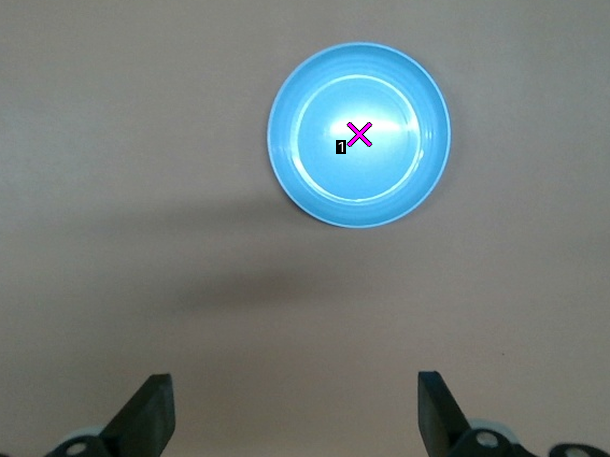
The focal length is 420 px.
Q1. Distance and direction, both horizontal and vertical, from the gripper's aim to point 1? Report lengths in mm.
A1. right: 54 millimetres and up: 126 millimetres

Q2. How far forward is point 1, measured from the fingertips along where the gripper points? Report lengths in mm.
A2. 318 millimetres

